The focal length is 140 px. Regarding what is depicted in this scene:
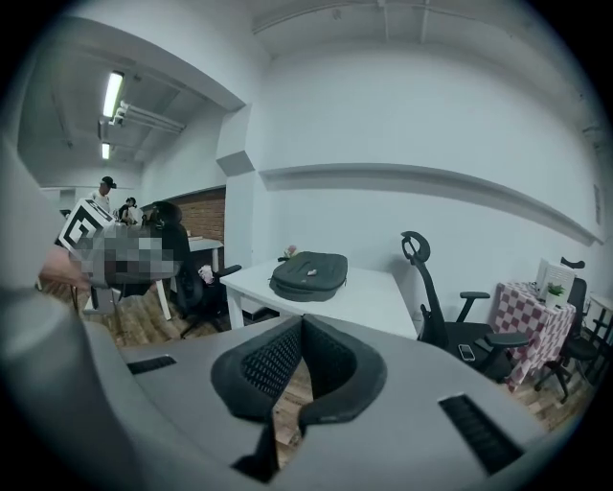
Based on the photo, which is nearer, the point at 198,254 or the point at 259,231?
the point at 259,231

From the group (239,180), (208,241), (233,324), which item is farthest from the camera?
(208,241)

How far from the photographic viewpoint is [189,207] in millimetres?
1821

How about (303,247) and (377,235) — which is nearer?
(377,235)

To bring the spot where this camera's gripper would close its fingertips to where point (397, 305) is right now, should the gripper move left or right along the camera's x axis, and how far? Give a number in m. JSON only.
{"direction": "right", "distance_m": 0.359}

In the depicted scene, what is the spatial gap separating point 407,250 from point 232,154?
5.245 feet

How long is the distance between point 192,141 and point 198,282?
2125mm

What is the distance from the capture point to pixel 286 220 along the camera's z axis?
4.182ft

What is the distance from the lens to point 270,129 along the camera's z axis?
3.479 feet

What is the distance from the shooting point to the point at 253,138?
1019 mm

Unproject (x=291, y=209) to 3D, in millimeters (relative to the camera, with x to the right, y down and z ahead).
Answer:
(-133, -299, 1248)

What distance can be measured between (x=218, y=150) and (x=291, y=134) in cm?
69.7

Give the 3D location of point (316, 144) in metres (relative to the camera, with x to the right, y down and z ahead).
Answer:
(0.073, -0.738, 0.954)

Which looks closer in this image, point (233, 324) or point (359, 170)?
point (233, 324)

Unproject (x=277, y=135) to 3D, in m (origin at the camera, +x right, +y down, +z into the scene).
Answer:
(-0.249, -0.911, 1.046)

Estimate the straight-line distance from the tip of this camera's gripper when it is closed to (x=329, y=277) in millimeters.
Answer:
531

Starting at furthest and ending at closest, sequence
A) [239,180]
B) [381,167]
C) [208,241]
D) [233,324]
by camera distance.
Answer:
[208,241], [239,180], [381,167], [233,324]

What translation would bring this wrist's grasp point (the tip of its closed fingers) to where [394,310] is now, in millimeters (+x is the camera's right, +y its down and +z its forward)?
(322, 188, 343)

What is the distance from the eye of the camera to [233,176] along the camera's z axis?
122.9cm

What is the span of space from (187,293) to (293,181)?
4.104 ft

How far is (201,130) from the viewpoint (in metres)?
1.463

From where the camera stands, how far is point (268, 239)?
4.475 feet

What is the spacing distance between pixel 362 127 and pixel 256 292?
121.4 cm

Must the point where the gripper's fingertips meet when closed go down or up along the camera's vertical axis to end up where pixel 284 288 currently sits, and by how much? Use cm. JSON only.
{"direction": "down", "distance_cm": 11.2}

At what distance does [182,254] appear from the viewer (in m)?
0.768

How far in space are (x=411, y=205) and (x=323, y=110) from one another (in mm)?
996

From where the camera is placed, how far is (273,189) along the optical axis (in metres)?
1.286
